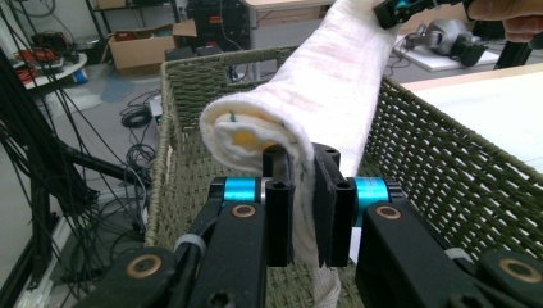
How far off is the surface at 113,143 from whoever took this picture?
1633 mm

Looking at this photo, what's the depth of the surface at 30,293?
895 mm

Please compare the surface at 7,195 and the surface at 496,222 and say which is nearer to the camera.
the surface at 496,222

nearer the camera? the surface at 246,231 or the surface at 140,170
the surface at 246,231

In this picture, how far from the camera is the surface at 493,247?
221 mm

The surface at 493,247 is how far from the surface at 7,195?
1864 mm

